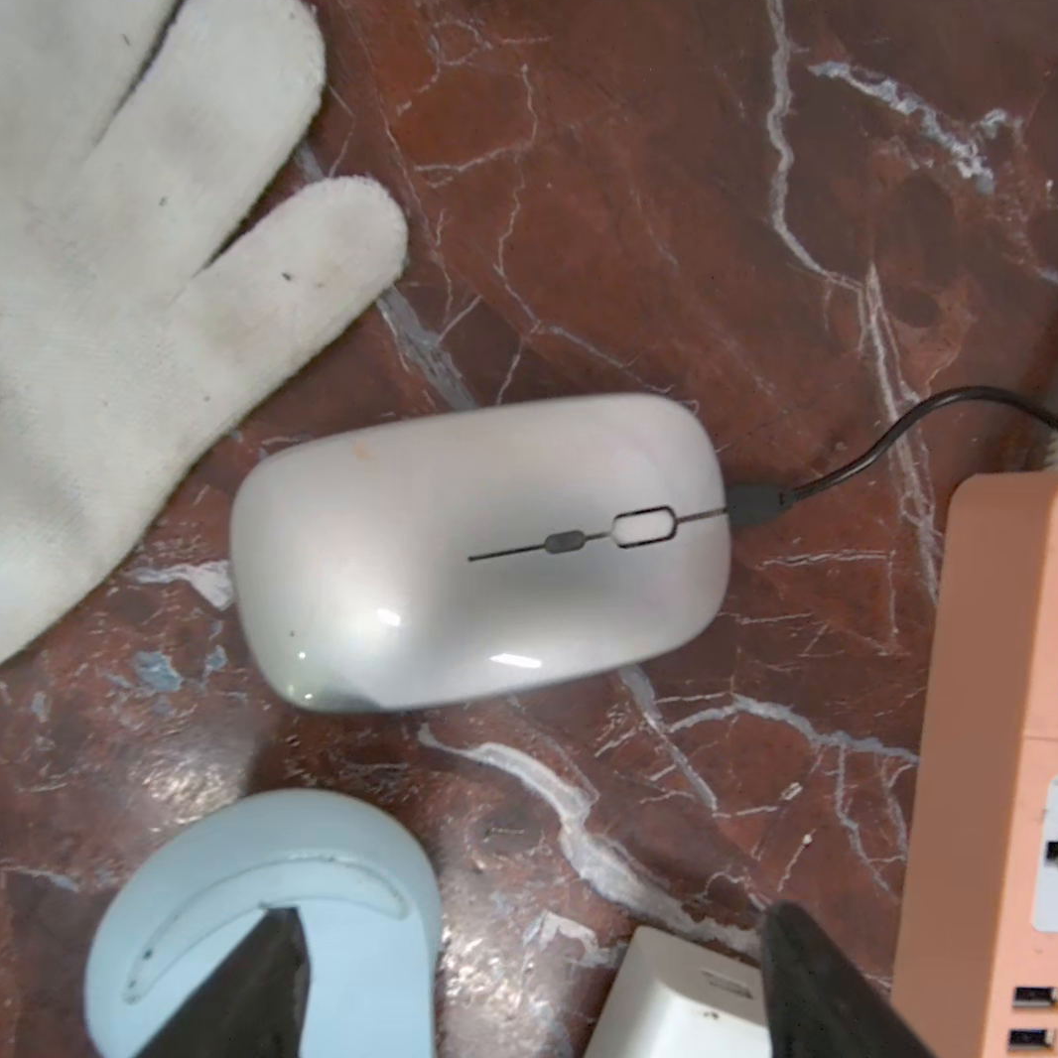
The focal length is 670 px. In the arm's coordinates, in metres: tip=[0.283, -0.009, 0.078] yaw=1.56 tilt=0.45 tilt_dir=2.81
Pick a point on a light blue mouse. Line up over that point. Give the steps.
Light blue mouse: at (350, 999)
Where the gripper would land: (491, 770)
Error right in the picture ≈ -0.030 m
Error up in the picture ≈ -0.026 m
Picture right, in the arm's axes = (cos(yaw), sin(yaw)) = (cos(1.56), sin(1.56)) = (0.011, 1.000)
Picture up, in the arm's axes = (-sin(yaw), cos(yaw)) = (-1.000, 0.011)
Move = error right × picture right + error up × picture up = -0.030 × (0.011, 1.000) + (-0.026) × (-1.000, 0.011) = (0.026, -0.030) m
Target = tip + move = (0.283, -0.009) + (0.026, -0.030) = (0.309, -0.039) m
Length of the move = √(0.026² + (-0.030)²) = 0.040 m
Lined up already (within 0.02 m)? 0.040 ≥ 0.02, so no
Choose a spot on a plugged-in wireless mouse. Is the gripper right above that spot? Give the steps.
Plugged-in wireless mouse: at (475, 551)
Where the gripper would land: (491, 770)
Error right in the picture ≈ -0.005 m
Error up in the picture ≈ 0.051 m
Picture right, in the arm's axes = (cos(yaw), sin(yaw)) = (cos(1.56), sin(1.56)) = (0.011, 1.000)
Picture up, in the arm's axes = (-sin(yaw), cos(yaw)) = (-1.000, 0.011)
Move = error right × picture right + error up × picture up = -0.005 × (0.011, 1.000) + 0.051 × (-1.000, 0.011) = (-0.051, -0.004) m
Target = tip + move = (0.283, -0.009) + (-0.051, -0.004) = (0.232, -0.013) m
Length of the move = √((-0.051)² + (-0.004)²) = 0.051 m
Lined up (within 0.02 m)? 0.051 ≥ 0.02, so no
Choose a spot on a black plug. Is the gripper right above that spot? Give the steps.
Black plug: at (755, 507)
Where the gripper would land: (491, 770)
Error right in the picture ≈ 0.063 m
Error up in the picture ≈ 0.061 m
Picture right, in the arm's axes = (cos(yaw), sin(yaw)) = (cos(1.56), sin(1.56)) = (0.011, 1.000)
Picture up, in the arm's axes = (-sin(yaw), cos(yaw)) = (-1.000, 0.011)
Move = error right × picture right + error up × picture up = 0.063 × (0.011, 1.000) + 0.061 × (-1.000, 0.011) = (-0.060, 0.064) m
Target = tip + move = (0.283, -0.009) + (-0.060, 0.064) = (0.223, 0.055) m
Length of the move = √((-0.060)² + 0.064²) = 0.088 m
Lined up (within 0.02 m)? 0.088 ≥ 0.02, so no
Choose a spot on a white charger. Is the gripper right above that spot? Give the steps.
White charger: at (669, 1052)
Where the gripper would land: (491, 770)
Error right in the picture ≈ 0.037 m
Error up in the picture ≈ -0.052 m
Picture right, in the arm's axes = (cos(yaw), sin(yaw)) = (cos(1.56), sin(1.56)) = (0.011, 1.000)
Picture up, in the arm's axes = (-sin(yaw), cos(yaw)) = (-1.000, 0.011)
Move = error right × picture right + error up × picture up = 0.037 × (0.011, 1.000) + (-0.052) × (-1.000, 0.011) = (0.052, 0.036) m
Target = tip + move = (0.283, -0.009) + (0.052, 0.036) = (0.335, 0.027) m
Length of the move = √(0.052² + 0.036²) = 0.063 m
Lined up (within 0.02 m)? 0.063 ≥ 0.02, so no
